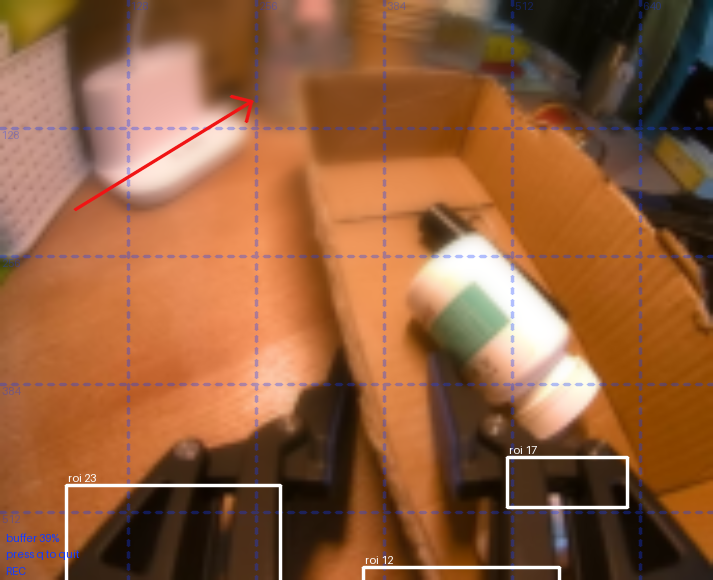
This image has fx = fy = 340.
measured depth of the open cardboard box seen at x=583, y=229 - 14 cm
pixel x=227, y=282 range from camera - 15 cm
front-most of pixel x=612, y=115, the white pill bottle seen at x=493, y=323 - The white pill bottle seen at x=493, y=323
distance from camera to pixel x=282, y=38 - 18 cm
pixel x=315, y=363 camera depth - 13 cm
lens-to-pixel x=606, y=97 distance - 37 cm
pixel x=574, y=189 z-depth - 14 cm
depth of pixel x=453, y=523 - 10 cm
